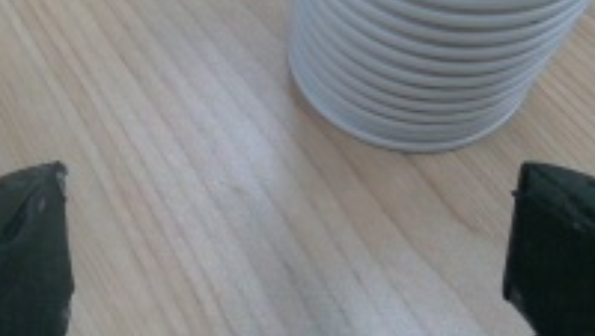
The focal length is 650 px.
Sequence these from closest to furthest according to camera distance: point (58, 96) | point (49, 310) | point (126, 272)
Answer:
1. point (49, 310)
2. point (126, 272)
3. point (58, 96)

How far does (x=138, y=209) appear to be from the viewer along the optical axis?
0.558 feet

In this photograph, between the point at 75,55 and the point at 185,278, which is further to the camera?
the point at 75,55

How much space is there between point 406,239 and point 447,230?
12 millimetres

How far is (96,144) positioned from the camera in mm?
178

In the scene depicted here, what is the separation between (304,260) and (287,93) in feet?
0.169

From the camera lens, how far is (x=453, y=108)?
0.165m

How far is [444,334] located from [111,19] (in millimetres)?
134

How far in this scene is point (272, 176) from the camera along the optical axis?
0.178 m

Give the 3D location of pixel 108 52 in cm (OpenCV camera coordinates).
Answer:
(-5.8, -3.6, 19.3)

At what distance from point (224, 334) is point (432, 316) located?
0.169ft

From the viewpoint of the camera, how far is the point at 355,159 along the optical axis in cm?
18.2

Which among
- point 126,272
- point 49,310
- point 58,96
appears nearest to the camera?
point 49,310

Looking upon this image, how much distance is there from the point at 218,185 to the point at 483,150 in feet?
0.245

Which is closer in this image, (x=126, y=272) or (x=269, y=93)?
(x=126, y=272)

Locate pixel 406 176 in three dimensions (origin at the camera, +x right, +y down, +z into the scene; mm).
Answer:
(29, 2, 181)

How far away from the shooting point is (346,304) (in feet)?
0.534

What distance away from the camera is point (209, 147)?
18.1 cm

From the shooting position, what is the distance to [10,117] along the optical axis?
0.180m

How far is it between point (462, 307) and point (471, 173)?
0.038 m

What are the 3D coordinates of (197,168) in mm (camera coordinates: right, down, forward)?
(-28, 0, 177)

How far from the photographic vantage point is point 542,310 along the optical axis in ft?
0.321

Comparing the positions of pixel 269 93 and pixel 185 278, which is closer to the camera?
pixel 185 278
